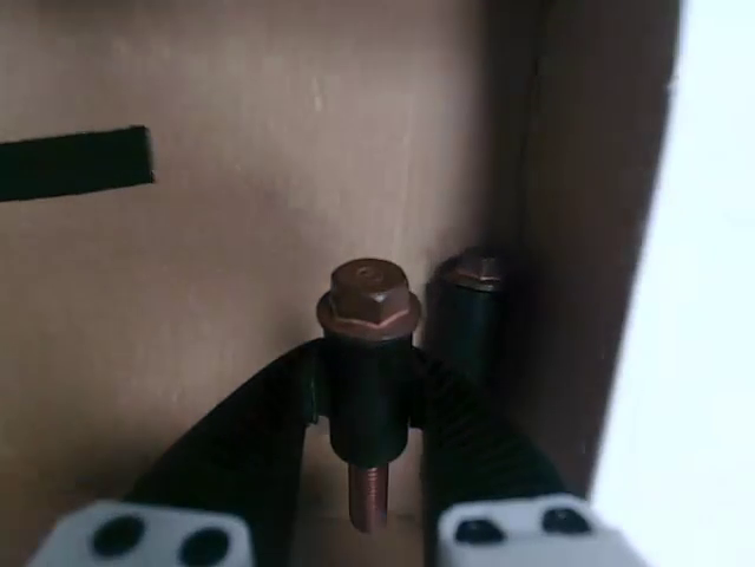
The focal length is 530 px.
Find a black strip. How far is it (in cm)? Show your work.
Location: (71, 163)
Edge pixels: (71, 134), (78, 194)
Apparent span = √((78 − 71)² + (194 − 134)²) = 60 px
Real span ≈ 1.9 cm
Distance from the camera = focal length × real span ÷ apparent span = 530 × 1.9 ÷ 60 = 16.8 cm
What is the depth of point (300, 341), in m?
0.17
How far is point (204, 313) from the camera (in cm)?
17.4
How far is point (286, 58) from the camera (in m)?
0.17
